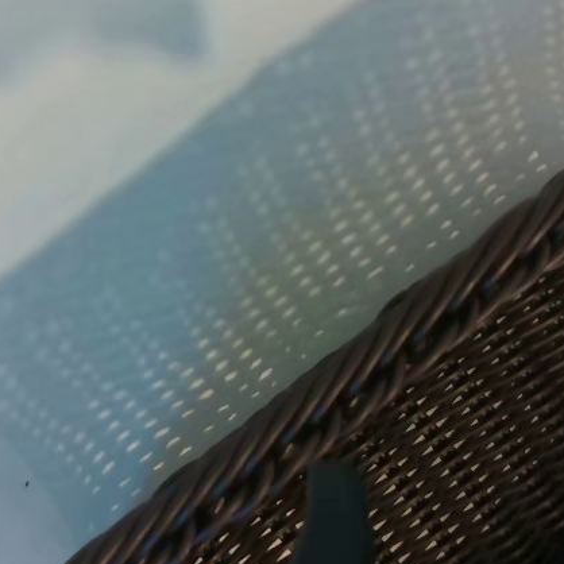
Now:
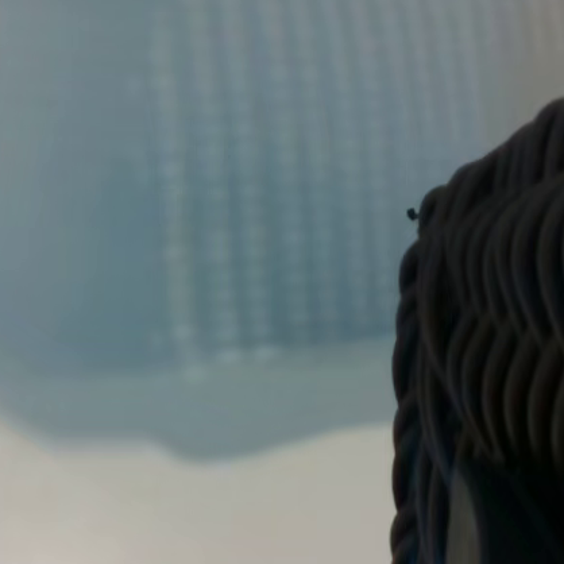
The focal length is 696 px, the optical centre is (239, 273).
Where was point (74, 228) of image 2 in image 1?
[94, 317]
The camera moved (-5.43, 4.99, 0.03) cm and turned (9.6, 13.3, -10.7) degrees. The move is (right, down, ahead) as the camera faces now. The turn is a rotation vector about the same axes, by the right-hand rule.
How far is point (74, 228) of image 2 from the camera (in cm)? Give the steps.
In image 1: (94, 317)
Lens distortion: small
Corrected for the turn = (94, 317) rotated by (-9.6, -13.3, 10.7) degrees = (-110, 398)
Shift in x = -110 − 74 = -184 px
Pixels from centre = -110 − 239 = -349 px
Depth = (focal length × move right − pixels from centre × move ahead) / shift = (696 × (-5.43) − (-349) × 0.03) / (-184) = (-3779.28 − (-10.47)) / (-184) = -3768.81 / (-184) = 20.5 cm
